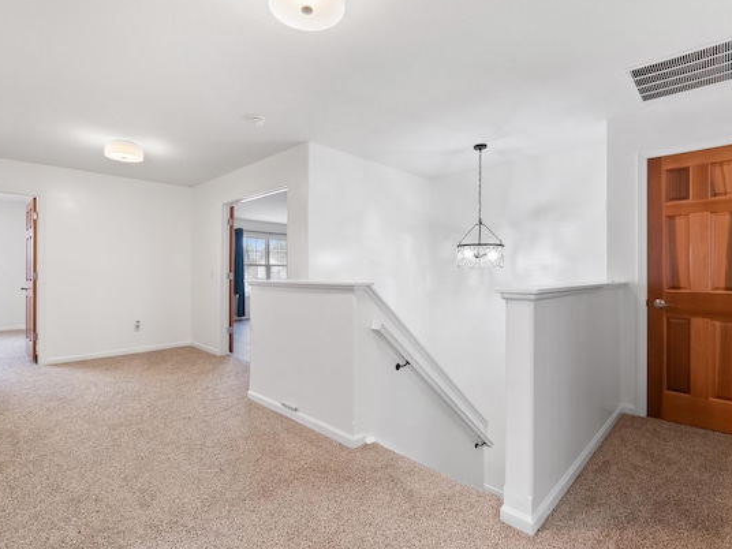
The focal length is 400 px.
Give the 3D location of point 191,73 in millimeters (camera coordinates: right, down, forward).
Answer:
(-1144, -1320, 2559)

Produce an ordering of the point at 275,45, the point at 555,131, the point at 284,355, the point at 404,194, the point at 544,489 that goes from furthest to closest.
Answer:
1. the point at 404,194
2. the point at 555,131
3. the point at 284,355
4. the point at 275,45
5. the point at 544,489

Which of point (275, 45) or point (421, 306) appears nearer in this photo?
point (275, 45)

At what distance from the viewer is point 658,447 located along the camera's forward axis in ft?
8.59

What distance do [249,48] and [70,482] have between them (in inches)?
102

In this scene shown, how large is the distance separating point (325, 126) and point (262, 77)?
3.17 ft

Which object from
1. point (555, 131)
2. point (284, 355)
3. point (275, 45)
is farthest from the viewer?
point (555, 131)

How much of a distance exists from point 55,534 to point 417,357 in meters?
2.19

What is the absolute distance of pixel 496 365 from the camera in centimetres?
474

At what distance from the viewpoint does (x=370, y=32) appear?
215cm

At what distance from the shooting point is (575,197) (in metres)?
4.26

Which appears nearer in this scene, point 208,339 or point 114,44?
point 114,44

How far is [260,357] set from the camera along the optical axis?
337 centimetres

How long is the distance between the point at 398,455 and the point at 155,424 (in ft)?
5.90

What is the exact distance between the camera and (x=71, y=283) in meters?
4.82

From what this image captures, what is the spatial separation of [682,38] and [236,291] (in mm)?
9116

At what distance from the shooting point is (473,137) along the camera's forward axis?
152 inches

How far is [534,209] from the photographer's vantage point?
4.52 meters

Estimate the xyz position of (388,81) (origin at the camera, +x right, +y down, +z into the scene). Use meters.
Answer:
(0.15, -1.32, 2.72)

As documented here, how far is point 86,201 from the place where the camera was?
492 cm

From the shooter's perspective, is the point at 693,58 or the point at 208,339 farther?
the point at 208,339

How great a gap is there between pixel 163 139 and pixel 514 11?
3247 millimetres

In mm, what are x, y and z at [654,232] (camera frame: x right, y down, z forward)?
(2235, -323, 3166)
